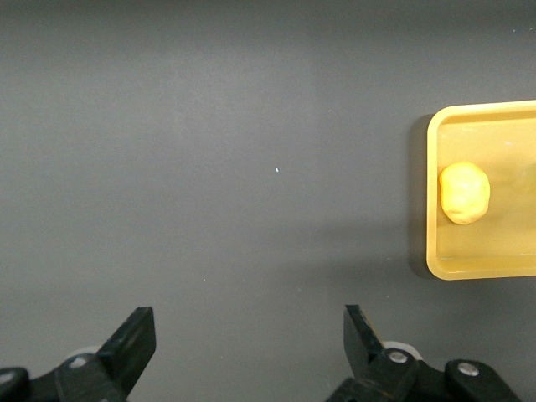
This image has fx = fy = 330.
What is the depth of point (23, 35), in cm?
49.2
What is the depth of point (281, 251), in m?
0.532
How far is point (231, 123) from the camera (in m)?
0.503
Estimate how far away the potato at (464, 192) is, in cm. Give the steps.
Actual span ≈ 9.0 cm
Endpoints: (463, 161), (466, 223)
Span in pixels = √((466 - 463)² + (223 - 161)²) = 62 px
Distance from the camera = focal length · actual span / span in pixels = 330 · 9.0 / 62 = 47.9 cm
